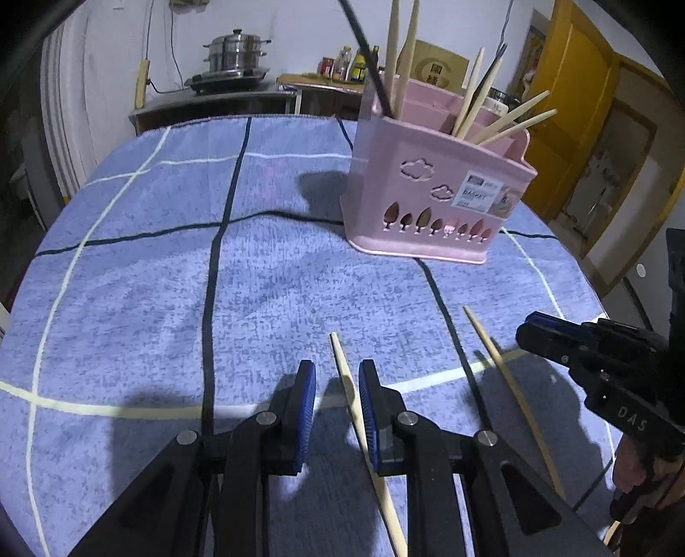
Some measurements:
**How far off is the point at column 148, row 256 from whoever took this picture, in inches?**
About 6.6 inches.

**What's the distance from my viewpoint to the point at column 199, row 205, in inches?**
About 8.4 inches.

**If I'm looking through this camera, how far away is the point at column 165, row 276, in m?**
About 0.158 meters.

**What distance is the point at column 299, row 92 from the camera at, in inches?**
About 30.9 inches.

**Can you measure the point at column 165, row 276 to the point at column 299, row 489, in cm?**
About 16.1 centimeters.

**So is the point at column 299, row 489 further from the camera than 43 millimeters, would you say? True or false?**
True.

